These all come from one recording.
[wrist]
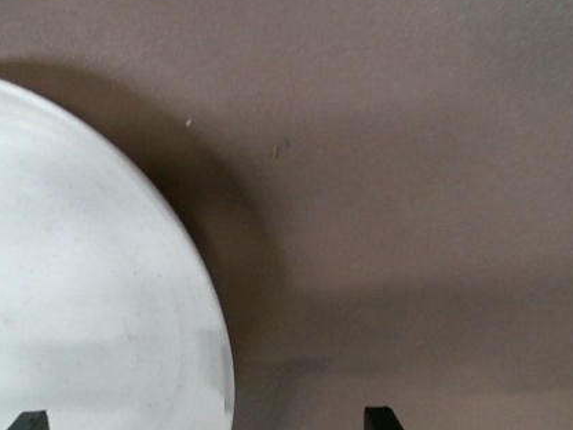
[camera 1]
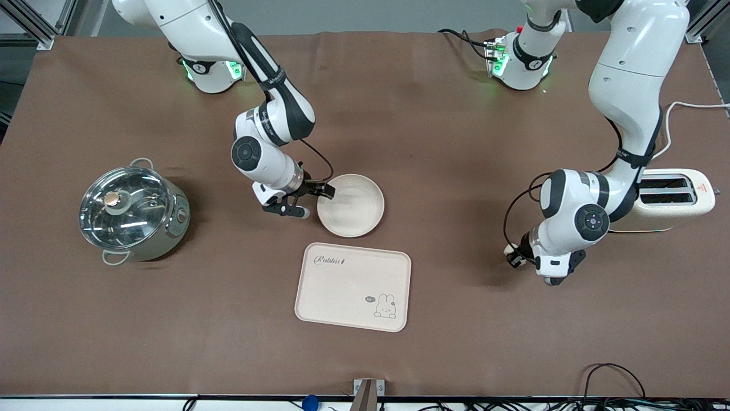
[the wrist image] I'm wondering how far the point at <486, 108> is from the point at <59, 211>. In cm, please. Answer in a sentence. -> A string stretched from the point at <59, 211> to the point at <486, 108> would measure 14.4 cm.
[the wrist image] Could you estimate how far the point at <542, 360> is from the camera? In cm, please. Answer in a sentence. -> In camera coordinates, the point at <542, 360> has a depth of 17.5 cm.
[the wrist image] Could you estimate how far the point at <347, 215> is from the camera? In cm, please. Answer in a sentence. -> The z-distance from the camera to the point at <347, 215> is 17.2 cm.
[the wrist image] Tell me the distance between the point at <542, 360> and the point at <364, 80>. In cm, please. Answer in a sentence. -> The real-world distance between the point at <542, 360> and the point at <364, 80> is approximately 10.5 cm.
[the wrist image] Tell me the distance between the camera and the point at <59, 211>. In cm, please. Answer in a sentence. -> Relative to the camera, the point at <59, 211> sits at a depth of 18.6 cm.
